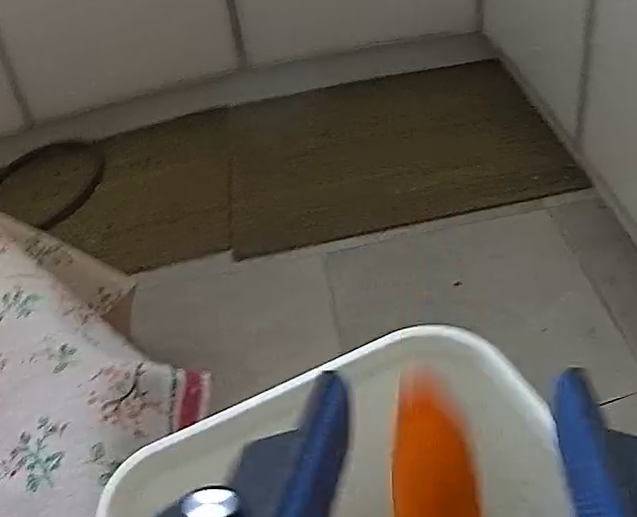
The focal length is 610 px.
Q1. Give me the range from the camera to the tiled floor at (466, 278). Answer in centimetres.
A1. Approx. 68.4 centimetres

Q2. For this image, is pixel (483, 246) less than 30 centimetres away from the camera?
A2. No

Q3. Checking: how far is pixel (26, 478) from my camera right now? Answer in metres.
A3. Approx. 0.290 metres

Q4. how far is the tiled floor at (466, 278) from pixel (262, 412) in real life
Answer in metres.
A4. Approx. 0.435 metres

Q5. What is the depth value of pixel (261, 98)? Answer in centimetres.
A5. Approx. 102.8 centimetres

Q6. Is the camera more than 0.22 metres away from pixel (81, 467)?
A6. Yes

